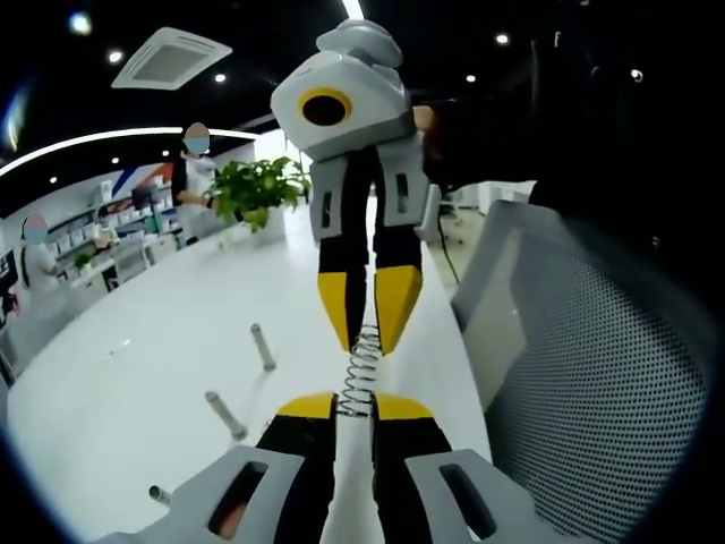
Estimate the camera's range to the spot at pixel column 455, row 392. Measure in m. Number only.
0.196
What's the length of the vector from the spot at pixel column 455, row 392 to the spot at pixel column 342, row 377? Measure in m. Number only.
0.115
Which is nearer in depth, the spot at pixel column 284, row 249 or the spot at pixel column 309, row 281?
spot at pixel column 309, row 281
quick q: the spot at pixel column 244, row 138 under 2.5 m from the cam?
No.
What's the depth of the spot at pixel column 230, row 178 in this frame? Measure in m. Number only.
0.693
Less than 0.38 m from the camera: is that where the spot at pixel column 342, row 377 is?
Yes.
